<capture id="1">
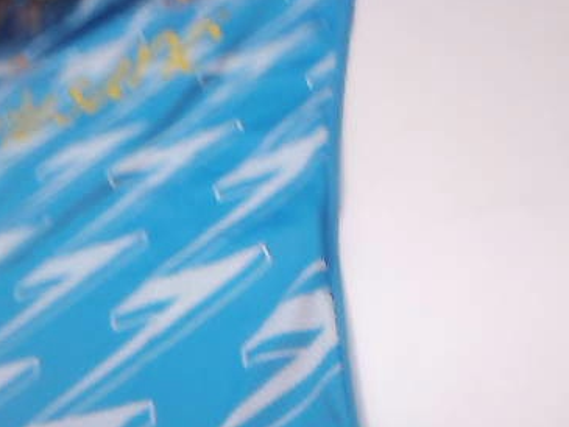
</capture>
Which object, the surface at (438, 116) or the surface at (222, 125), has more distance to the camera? the surface at (222, 125)
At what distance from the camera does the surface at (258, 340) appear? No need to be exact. 12 inches
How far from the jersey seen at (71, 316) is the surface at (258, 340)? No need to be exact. 5 inches
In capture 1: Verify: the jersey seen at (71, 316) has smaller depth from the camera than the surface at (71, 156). yes
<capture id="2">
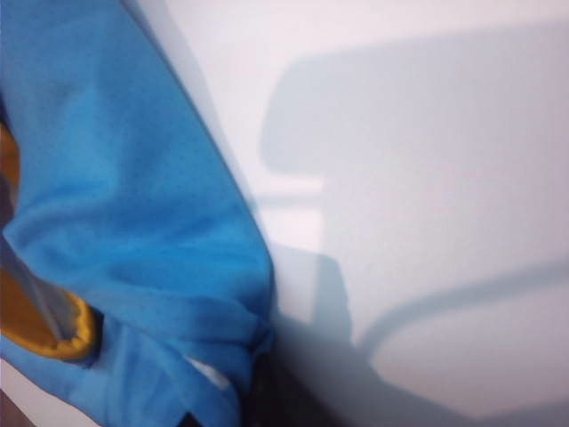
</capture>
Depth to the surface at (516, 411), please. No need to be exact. 3 inches
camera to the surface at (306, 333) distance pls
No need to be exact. 4 inches
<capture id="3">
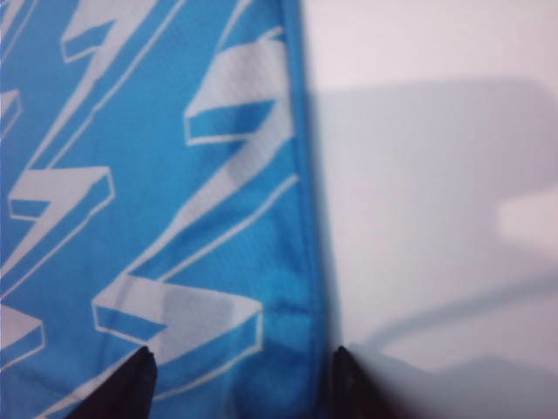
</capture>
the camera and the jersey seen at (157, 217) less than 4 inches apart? no
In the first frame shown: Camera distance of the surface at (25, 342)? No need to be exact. 15 inches
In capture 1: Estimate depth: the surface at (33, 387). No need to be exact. 14 inches
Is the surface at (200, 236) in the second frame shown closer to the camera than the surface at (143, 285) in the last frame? yes
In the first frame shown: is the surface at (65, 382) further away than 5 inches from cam yes
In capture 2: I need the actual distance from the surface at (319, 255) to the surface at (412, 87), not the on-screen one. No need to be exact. 2 inches
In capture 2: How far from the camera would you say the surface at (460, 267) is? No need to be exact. 3 inches
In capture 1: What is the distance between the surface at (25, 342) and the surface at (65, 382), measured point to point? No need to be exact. 2 inches
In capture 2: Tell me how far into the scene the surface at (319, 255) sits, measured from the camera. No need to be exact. 4 inches
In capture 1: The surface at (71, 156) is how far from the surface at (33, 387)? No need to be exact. 8 inches
